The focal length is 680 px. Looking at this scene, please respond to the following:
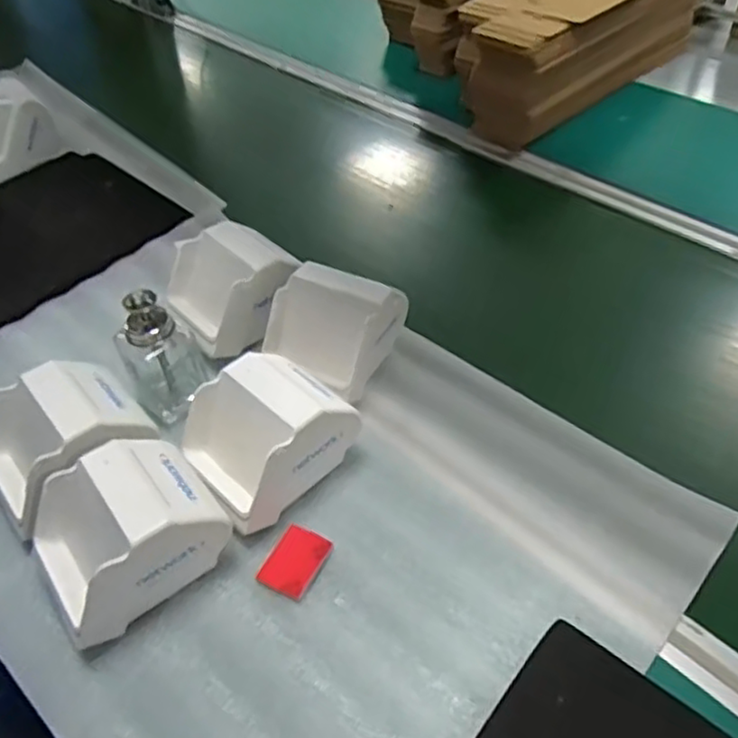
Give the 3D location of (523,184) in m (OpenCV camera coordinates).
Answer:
(0.201, -0.240, 0.890)

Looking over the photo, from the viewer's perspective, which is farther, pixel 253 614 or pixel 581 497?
pixel 581 497

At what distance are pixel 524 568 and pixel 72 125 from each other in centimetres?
90.8

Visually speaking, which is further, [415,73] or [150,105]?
[150,105]

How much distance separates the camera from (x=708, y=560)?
491 mm

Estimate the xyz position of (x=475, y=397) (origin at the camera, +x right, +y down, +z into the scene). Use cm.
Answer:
(9.3, 2.5, 60.2)

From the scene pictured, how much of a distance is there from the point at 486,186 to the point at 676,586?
1.897ft

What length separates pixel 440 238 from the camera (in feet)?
3.06

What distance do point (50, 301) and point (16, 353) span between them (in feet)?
0.21

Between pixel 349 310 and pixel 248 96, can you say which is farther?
pixel 248 96

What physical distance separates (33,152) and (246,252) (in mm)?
446

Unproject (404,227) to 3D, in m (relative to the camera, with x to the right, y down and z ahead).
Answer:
(0.048, -0.191, 0.928)

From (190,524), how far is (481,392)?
27.9 cm

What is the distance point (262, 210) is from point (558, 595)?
0.74 m

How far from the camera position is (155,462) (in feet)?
1.57

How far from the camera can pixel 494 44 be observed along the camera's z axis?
870mm

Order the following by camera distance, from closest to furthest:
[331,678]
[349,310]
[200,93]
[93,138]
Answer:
[331,678]
[349,310]
[93,138]
[200,93]

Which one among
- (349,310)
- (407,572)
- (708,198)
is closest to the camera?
(407,572)

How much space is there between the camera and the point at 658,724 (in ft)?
1.36

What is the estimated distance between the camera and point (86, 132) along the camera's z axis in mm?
1013

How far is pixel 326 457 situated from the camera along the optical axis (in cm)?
52.8

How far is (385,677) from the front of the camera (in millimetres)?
445

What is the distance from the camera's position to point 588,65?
95.2cm
